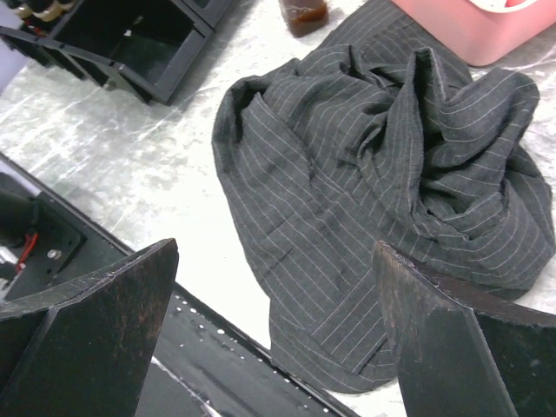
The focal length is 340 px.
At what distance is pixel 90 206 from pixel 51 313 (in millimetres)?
416

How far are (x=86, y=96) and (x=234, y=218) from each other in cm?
34.9

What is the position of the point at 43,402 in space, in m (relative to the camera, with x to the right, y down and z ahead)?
(-0.052, 0.042, 0.073)

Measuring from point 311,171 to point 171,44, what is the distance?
0.32 m

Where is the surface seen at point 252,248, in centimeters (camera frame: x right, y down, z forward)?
(-3.1, 3.9, 32.3)

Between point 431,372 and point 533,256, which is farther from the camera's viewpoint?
point 533,256

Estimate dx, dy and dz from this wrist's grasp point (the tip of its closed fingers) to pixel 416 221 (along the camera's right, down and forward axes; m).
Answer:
(0.107, -0.007, 0.115)

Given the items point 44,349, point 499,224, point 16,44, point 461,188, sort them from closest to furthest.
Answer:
point 44,349, point 499,224, point 461,188, point 16,44

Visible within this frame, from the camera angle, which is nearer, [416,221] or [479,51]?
[416,221]

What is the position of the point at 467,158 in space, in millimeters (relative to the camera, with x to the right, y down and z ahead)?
(135, -36, 250)

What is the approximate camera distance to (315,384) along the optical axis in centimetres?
29.9

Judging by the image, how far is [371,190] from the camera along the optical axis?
0.32 m

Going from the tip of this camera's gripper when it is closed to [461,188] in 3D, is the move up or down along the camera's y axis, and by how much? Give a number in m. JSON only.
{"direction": "up", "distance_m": 0.032}

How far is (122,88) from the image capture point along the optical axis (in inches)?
18.95

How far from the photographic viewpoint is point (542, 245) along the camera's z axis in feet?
0.83

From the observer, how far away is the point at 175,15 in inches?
17.23

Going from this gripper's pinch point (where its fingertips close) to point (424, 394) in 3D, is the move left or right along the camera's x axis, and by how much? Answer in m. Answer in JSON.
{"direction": "right", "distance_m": 0.044}

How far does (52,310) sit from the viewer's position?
2.92 inches

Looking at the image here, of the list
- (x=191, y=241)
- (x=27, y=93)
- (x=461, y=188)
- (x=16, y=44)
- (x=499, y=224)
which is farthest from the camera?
(x=27, y=93)

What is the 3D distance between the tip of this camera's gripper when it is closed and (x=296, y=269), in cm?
16.4

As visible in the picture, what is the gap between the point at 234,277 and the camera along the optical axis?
1.176 feet

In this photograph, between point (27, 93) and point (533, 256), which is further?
point (27, 93)

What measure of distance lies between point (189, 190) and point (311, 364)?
236 millimetres

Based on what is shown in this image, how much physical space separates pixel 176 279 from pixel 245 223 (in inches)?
4.41

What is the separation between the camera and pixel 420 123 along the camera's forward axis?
9.96 inches

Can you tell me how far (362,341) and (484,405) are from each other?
0.24 m

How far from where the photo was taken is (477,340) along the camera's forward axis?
66mm
